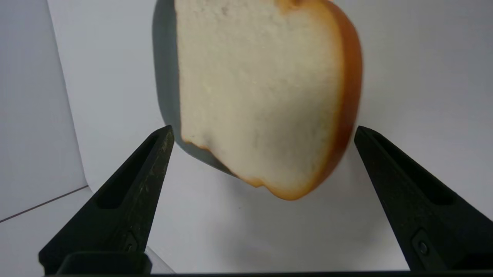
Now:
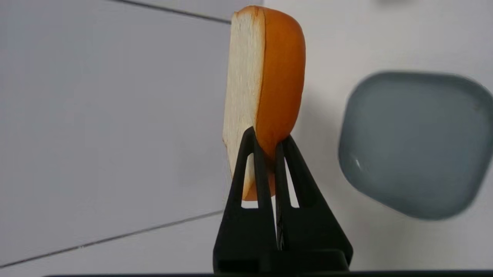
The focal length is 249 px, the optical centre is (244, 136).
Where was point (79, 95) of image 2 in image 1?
out of view
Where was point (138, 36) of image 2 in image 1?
out of view
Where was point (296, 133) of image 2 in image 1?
[110, 75]
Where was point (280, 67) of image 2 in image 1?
moved
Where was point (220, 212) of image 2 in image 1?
[71, 188]
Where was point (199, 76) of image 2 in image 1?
out of view
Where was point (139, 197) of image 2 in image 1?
out of view
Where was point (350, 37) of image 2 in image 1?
out of view
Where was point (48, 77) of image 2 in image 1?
out of view
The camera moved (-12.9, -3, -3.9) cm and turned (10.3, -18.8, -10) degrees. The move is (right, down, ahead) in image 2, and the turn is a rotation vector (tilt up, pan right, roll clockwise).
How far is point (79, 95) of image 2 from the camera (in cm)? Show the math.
Match in image 1: out of view, so can't triangulate
Estimated depth ≈ 37.7 cm
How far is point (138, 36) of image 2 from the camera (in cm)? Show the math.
Match in image 1: out of view, so can't triangulate
Estimated depth ≈ 39.2 cm
